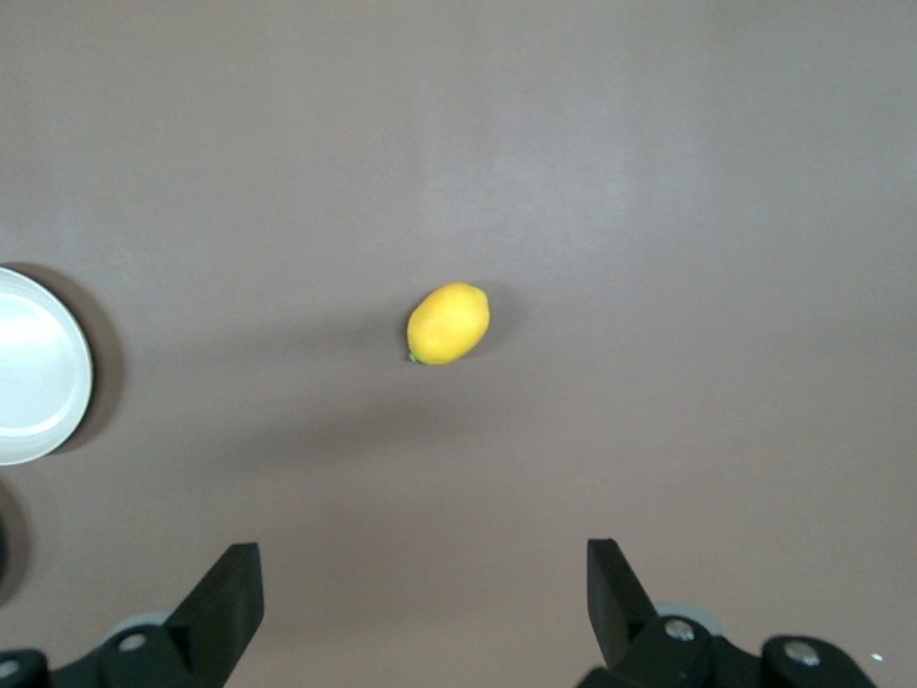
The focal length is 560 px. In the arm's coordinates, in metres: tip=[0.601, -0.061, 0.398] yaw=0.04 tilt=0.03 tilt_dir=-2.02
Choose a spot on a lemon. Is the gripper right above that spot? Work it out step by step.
Lemon: at (447, 326)
Where the gripper would land: (451, 357)
Offset right in the image ≈ -0.003 m
Offset up in the image ≈ 0.030 m
Image right, in the arm's axes = (cos(yaw), sin(yaw)) = (cos(0.04), sin(0.04)) = (0.999, 0.040)
Image up, in the arm's axes = (-sin(yaw), cos(yaw)) = (-0.040, 0.999)
Move = offset right × image right + offset up × image up = -0.003 × (0.999, 0.040) + 0.030 × (-0.040, 0.999) = (-0.004, 0.030) m
Target = tip + move = (0.601, -0.061) + (-0.004, 0.030) = (0.597, -0.031) m
Length of the move = √((-0.004)² + 0.030²) = 0.030 m
Lined up (within 0.02 m)? 0.030 ≥ 0.02, so no
